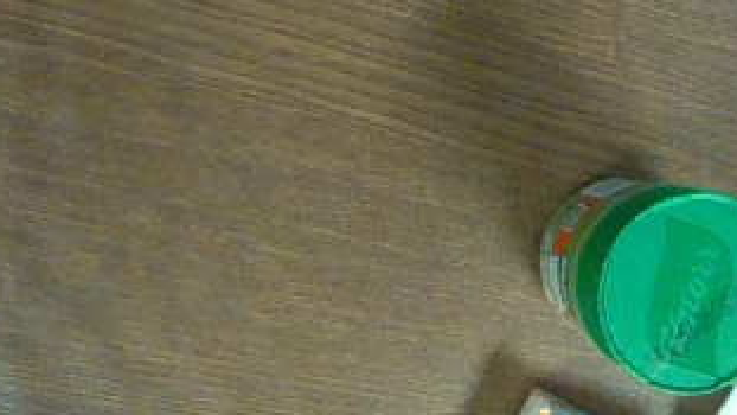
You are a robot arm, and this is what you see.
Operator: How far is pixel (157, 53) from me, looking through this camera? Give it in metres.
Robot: Maybe 0.310m.
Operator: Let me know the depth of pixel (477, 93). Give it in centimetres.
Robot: Maybe 31.2cm.
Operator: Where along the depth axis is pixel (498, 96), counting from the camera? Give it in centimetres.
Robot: Pixel (498, 96) sits about 31.1cm away.
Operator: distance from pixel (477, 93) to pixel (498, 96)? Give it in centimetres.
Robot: The distance is about 0.9cm.
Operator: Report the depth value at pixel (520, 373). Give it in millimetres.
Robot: Approximately 319mm.
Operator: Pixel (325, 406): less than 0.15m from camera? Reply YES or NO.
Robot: NO.
